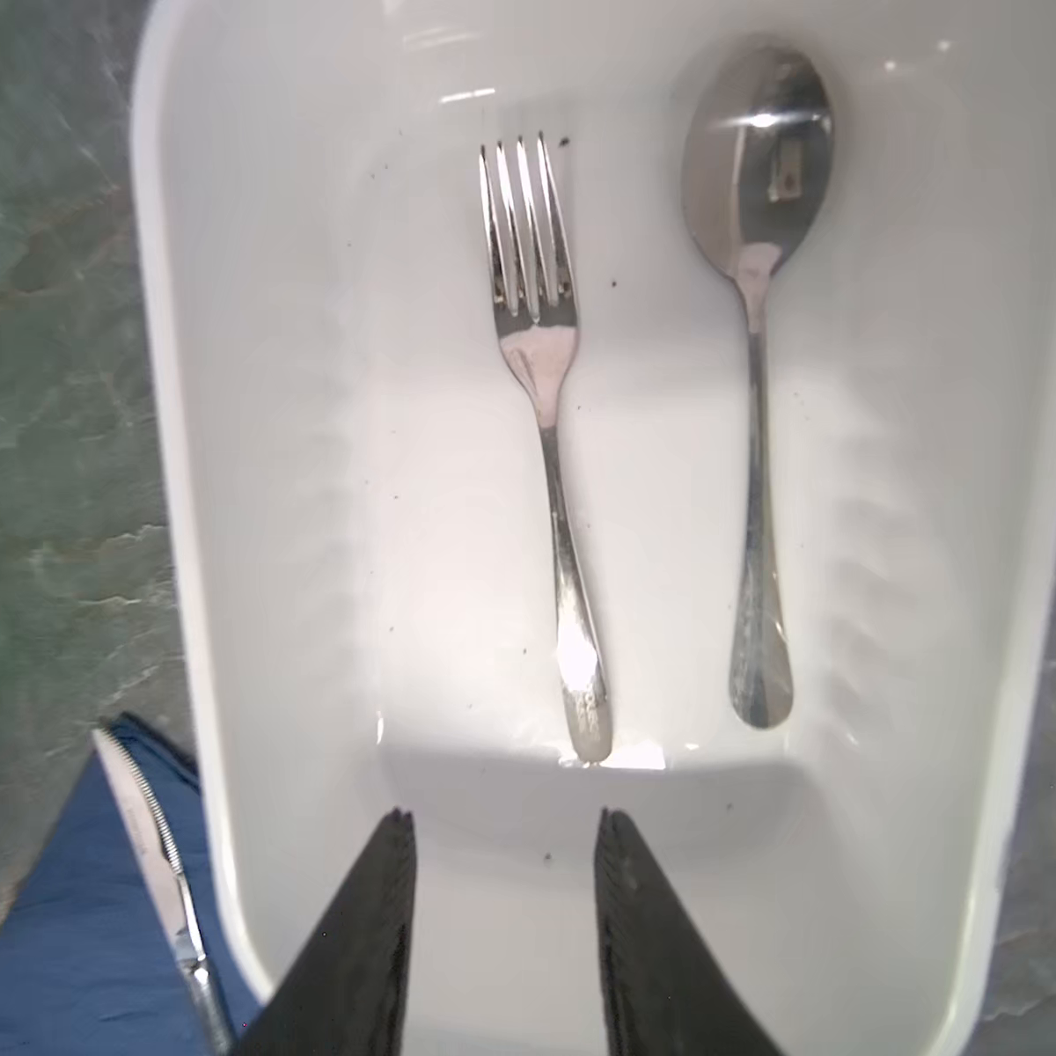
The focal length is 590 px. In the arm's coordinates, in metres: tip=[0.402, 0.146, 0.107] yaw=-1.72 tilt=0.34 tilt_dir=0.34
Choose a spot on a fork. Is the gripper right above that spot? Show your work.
Fork: at (551, 458)
Where the gripper would land: (544, 631)
Offset right in the picture ≈ 0.000 m
Offset up in the picture ≈ 0.051 m
Picture right, in the arm's axes = (cos(yaw), sin(yaw)) = (cos(-1.72), sin(-1.72)) = (-0.149, -0.989)
Picture up, in the arm's axes = (-sin(yaw), cos(yaw)) = (0.989, -0.149)
Move = offset right × picture right + offset up × picture up = 0.000 × (-0.149, -0.989) + 0.051 × (0.989, -0.149) = (0.050, -0.008) m
Target = tip + move = (0.402, 0.146) + (0.050, -0.008) = (0.452, 0.138) m
Distance to move = √(0.050² + (-0.008)²) = 0.051 m
Lined up (within 0.02 m)? 0.051 ≥ 0.02, so no
